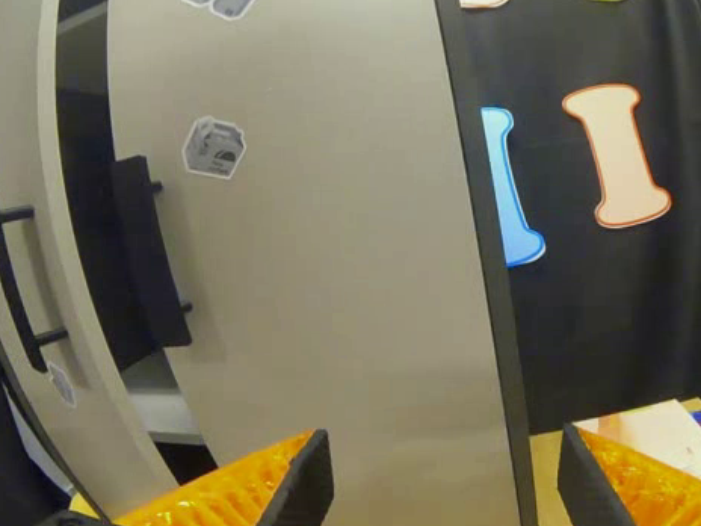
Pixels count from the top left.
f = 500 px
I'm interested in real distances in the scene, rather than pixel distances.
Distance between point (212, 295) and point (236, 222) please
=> Approximately 6.3 cm
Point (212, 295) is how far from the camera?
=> Approximately 33.8 cm
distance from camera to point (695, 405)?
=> Approximately 69.8 cm
